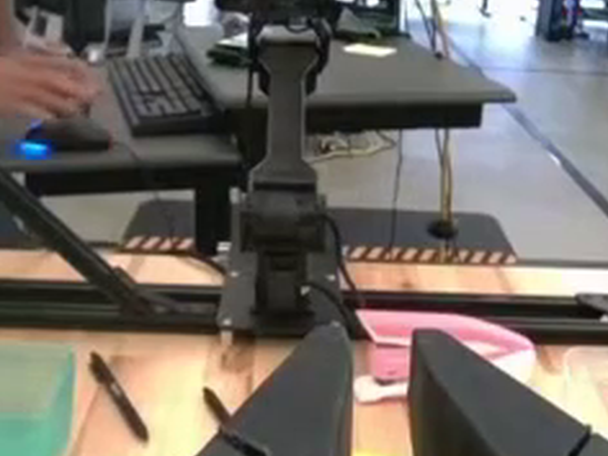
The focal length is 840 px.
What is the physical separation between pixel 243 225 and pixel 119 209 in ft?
7.34

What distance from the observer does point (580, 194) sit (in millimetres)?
3628

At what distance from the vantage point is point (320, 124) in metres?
1.21

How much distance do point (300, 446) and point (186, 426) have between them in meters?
0.65

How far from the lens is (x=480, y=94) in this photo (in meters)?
1.26

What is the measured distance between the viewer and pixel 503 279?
975 mm

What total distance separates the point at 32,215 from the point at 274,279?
239 mm

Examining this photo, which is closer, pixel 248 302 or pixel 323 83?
pixel 248 302

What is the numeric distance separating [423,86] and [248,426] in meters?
1.25

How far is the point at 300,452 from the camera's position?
7.1cm

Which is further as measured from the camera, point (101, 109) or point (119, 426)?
point (101, 109)

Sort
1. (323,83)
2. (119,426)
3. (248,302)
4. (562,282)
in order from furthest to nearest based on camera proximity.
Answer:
1. (323,83)
2. (562,282)
3. (248,302)
4. (119,426)

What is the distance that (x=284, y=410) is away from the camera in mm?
80

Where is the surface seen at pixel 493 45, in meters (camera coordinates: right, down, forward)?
(1.335, -1.288, 5.860)

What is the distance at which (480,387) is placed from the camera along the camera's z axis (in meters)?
0.09

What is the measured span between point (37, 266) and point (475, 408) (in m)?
0.93

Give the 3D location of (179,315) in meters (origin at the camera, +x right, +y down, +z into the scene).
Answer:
(-0.124, 0.087, 0.834)

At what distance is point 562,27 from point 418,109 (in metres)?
4.90

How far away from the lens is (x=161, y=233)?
9.234 ft

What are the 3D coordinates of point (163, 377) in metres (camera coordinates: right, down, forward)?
(-0.128, 0.137, 0.766)

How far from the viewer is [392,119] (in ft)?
4.07

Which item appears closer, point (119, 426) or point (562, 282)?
point (119, 426)

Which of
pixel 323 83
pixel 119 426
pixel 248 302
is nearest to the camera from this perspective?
pixel 119 426
